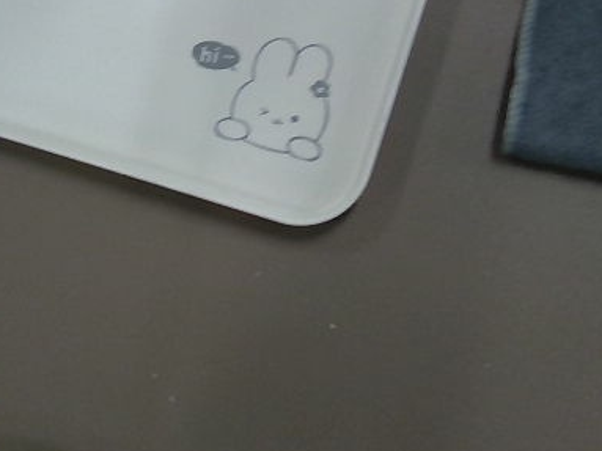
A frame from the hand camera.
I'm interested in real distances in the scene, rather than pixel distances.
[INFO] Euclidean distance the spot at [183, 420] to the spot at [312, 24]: 21.8 centimetres
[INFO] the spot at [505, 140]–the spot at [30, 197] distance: 25.7 centimetres
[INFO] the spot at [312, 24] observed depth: 39.2 centimetres
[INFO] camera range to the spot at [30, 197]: 40.2 centimetres
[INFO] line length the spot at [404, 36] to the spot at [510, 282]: 13.6 centimetres
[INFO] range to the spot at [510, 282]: 35.5 centimetres
